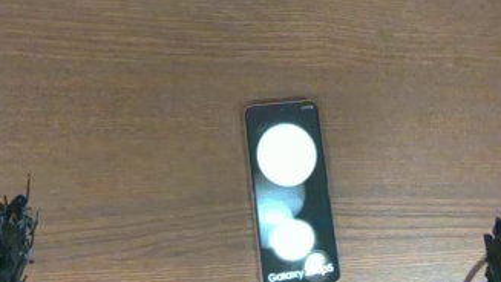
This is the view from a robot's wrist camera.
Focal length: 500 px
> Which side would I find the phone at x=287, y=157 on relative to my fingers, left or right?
right
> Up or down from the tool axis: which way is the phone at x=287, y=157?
down
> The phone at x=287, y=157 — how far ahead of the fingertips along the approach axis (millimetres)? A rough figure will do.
304
